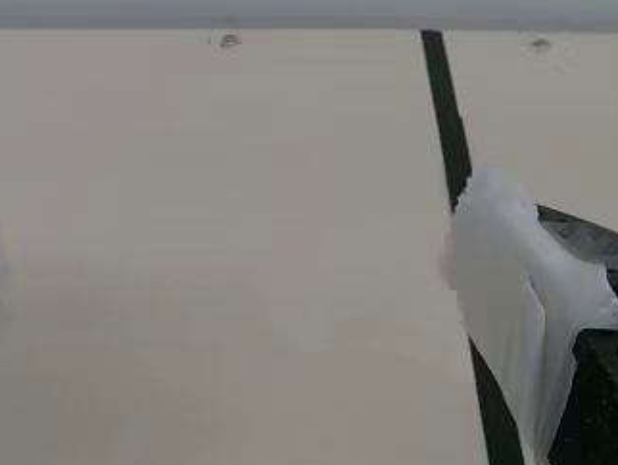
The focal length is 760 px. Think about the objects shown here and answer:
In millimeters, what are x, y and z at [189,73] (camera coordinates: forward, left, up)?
(587, 94, 124)

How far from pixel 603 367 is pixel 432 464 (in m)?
0.326

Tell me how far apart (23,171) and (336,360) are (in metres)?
0.258

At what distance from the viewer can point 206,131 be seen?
0.545 m

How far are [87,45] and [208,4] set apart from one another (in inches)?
4.45

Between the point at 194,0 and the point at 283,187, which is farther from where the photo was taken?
the point at 194,0

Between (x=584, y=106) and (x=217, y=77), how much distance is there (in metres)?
0.278

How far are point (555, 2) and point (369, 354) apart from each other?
0.401 metres

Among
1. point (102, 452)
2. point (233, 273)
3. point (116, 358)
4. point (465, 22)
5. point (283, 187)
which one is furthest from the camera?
point (465, 22)

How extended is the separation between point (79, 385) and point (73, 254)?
0.094 meters

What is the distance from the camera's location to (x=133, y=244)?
0.476 metres

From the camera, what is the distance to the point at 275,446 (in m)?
0.392

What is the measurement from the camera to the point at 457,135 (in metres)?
0.548

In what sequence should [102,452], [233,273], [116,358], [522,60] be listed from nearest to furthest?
[102,452] → [116,358] → [233,273] → [522,60]

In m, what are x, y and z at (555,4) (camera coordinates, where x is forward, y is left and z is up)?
(0.665, -0.215, 0.199)

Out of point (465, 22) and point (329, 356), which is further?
point (465, 22)

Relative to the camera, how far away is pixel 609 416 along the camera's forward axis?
80 millimetres

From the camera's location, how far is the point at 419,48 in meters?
0.615

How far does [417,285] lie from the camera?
462 mm

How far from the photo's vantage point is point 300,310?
448 millimetres

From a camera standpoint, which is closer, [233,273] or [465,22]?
[233,273]

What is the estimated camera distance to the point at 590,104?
1.880 feet

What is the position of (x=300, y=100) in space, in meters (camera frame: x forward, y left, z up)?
(0.570, 0.007, 0.099)
